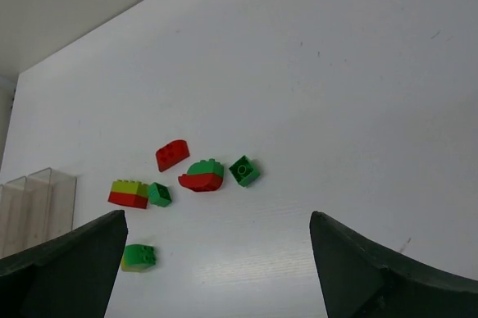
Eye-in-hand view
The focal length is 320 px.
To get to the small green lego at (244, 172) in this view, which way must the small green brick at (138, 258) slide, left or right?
right
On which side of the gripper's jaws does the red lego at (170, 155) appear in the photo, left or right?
left
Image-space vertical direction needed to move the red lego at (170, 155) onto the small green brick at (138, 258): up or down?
down
